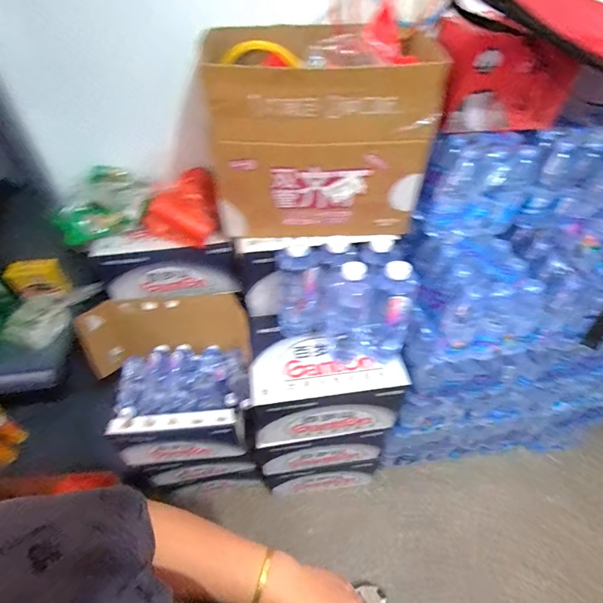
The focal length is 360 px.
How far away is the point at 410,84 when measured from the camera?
2.097 ft

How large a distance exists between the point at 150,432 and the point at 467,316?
81.2cm

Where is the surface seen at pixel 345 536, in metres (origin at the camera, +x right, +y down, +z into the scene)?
(0.153, 0.810, 1.258)

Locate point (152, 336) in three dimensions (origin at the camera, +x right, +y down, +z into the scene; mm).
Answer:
(-416, 99, 1018)

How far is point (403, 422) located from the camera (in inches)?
40.35

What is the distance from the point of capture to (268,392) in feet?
2.756

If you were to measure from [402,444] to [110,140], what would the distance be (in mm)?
1243

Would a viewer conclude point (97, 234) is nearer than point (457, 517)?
Yes

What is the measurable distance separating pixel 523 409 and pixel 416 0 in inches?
42.65

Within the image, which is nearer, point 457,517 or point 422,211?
point 422,211

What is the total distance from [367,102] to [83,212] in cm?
66.8

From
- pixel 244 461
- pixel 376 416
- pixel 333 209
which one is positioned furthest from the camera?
pixel 244 461

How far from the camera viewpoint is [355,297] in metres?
0.749

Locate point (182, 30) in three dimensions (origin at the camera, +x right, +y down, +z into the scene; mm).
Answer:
(-304, -694, 933)

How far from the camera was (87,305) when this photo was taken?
95.9 cm

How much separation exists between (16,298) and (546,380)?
4.567 ft

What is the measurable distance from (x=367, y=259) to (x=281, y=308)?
0.249m

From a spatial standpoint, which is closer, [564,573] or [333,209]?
[333,209]

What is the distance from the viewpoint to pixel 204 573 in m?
0.381

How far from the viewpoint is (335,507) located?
128.9 centimetres

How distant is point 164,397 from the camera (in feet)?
3.091

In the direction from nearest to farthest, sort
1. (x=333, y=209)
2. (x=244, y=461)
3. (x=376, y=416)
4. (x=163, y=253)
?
(x=333, y=209)
(x=163, y=253)
(x=376, y=416)
(x=244, y=461)

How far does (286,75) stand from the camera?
60.5cm
